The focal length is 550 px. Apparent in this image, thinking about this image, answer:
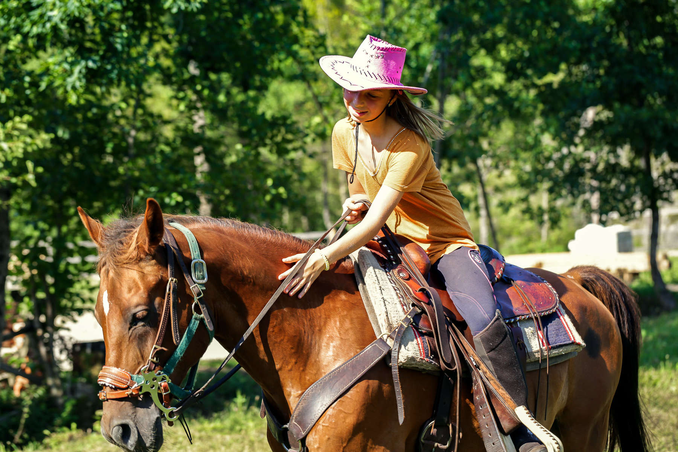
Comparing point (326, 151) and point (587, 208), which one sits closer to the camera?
point (587, 208)

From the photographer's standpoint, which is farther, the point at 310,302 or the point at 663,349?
the point at 663,349

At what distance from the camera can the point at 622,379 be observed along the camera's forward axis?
3793 millimetres

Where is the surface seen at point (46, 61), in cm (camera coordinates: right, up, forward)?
(-321, 180, 600)

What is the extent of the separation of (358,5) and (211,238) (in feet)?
45.2

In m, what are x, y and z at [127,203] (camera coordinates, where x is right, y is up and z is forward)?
(-2.45, 0.26, 6.33)

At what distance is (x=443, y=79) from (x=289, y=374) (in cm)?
926

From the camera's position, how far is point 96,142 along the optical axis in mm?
7223

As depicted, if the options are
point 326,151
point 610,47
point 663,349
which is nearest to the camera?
point 663,349

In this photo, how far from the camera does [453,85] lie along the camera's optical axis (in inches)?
460

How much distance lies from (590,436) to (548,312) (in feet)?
3.23

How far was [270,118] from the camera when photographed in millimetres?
7984

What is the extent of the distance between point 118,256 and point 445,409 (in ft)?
5.33

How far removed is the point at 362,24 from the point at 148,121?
7.33 m

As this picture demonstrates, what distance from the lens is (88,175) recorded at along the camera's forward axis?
23.2 feet

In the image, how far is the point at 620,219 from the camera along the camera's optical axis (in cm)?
2317

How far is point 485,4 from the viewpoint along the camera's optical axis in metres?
9.96

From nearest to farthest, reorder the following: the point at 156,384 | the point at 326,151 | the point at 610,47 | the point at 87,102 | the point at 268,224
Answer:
1. the point at 156,384
2. the point at 268,224
3. the point at 87,102
4. the point at 610,47
5. the point at 326,151

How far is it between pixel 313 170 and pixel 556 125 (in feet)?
44.7

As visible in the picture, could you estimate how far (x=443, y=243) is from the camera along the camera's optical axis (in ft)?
9.62

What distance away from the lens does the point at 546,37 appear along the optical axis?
35.8 feet

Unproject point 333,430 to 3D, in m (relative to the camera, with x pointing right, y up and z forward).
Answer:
(-0.02, -0.87, 2.32)

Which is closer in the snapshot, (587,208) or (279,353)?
(279,353)
